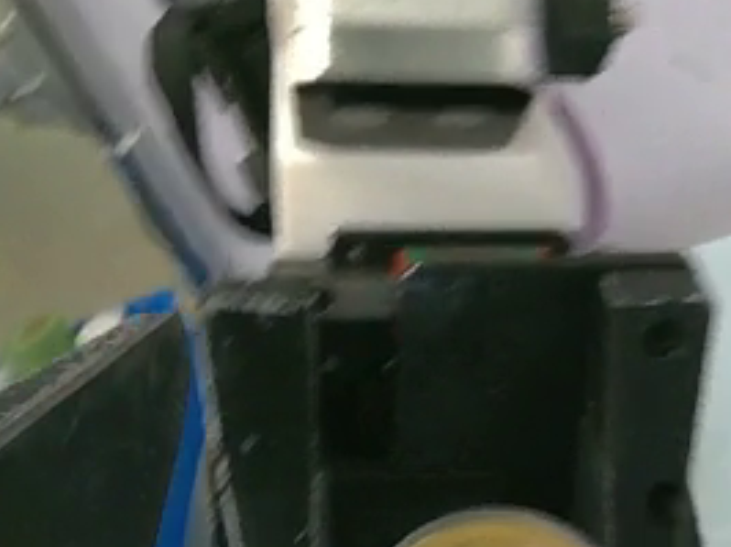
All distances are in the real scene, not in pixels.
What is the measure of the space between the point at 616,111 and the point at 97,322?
0.44m

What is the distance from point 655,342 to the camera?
8.32 inches

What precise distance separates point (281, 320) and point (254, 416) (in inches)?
0.78

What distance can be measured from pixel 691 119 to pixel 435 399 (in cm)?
62.0

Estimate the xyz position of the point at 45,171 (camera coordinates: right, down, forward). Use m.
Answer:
(-0.246, -0.080, 0.869)

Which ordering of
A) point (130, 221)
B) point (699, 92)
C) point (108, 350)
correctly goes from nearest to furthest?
point (108, 350) < point (699, 92) < point (130, 221)

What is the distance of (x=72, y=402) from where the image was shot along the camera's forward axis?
11.6 cm

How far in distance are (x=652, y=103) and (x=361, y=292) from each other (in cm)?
61.3

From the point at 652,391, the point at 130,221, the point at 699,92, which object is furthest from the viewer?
the point at 130,221

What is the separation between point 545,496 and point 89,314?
75.4 cm

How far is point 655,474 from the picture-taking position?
21.5 centimetres

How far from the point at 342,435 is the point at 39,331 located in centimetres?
69.6

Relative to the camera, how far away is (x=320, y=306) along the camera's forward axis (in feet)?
0.71

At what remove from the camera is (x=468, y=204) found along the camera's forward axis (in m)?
0.22

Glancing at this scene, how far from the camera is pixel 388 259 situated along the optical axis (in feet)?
0.74

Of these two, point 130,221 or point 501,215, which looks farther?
point 130,221

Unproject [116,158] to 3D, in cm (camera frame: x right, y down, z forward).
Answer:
(-18.2, -8.7, 82.1)

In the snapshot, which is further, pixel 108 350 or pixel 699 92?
pixel 699 92

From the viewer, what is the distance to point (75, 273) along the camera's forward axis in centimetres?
92.0

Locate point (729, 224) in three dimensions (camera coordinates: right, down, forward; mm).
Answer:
(290, -39, 829)

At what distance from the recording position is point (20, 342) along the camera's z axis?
0.88 m

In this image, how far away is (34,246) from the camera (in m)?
0.91
